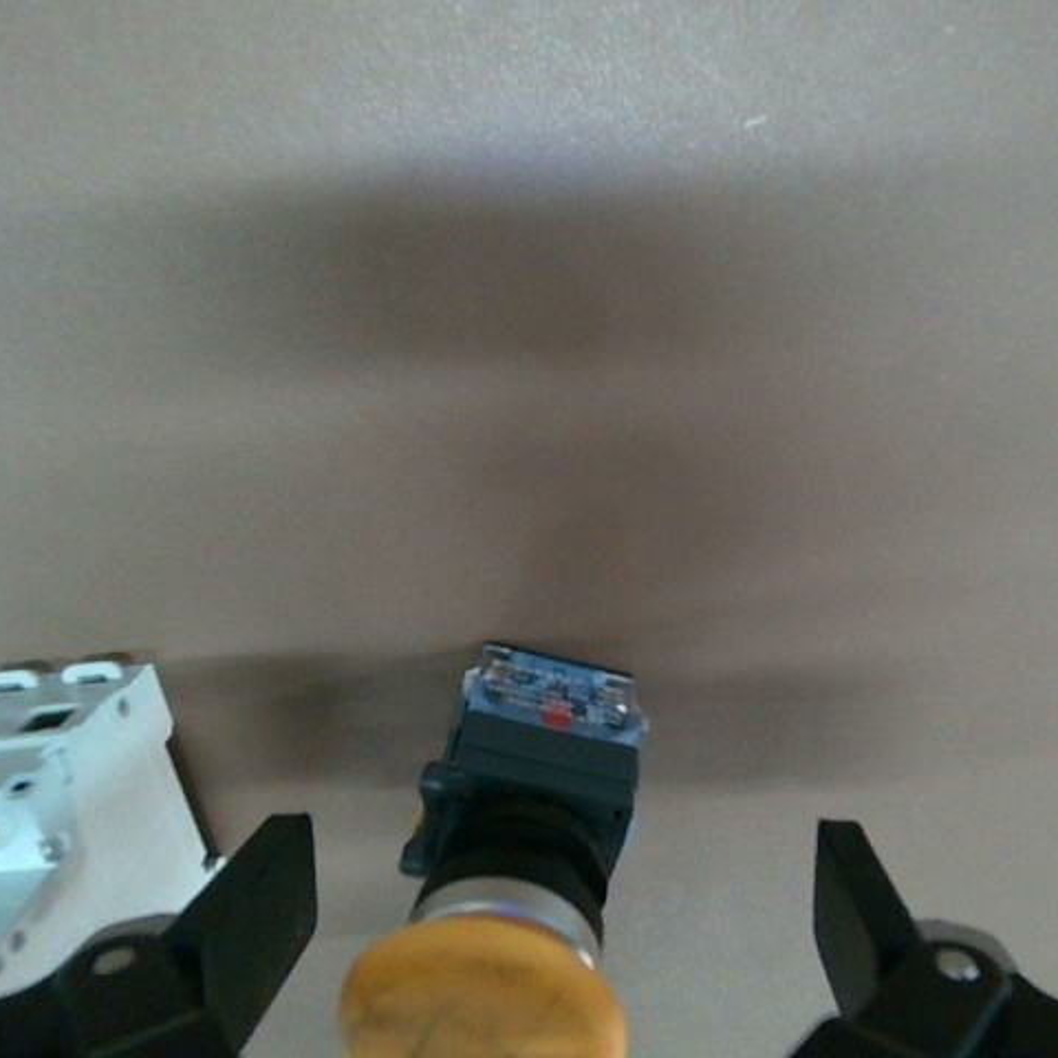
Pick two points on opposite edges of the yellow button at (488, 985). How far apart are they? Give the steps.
True span: about 3.4 cm
Endpoints: (344, 985), (607, 985)
Span in pixels = 607 - 344 = 263 px
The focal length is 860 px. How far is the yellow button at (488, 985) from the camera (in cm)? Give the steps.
Distance = focal length * true span / span in pixels = 860 * 3.4 / 263 = 11.1 cm
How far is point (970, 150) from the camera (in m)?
0.143
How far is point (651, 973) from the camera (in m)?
0.213
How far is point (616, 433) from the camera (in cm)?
15.9
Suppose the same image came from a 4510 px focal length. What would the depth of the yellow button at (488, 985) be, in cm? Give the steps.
Distance = focal length * true span / span in pixels = 4510 * 3.4 / 263 = 58.3 cm
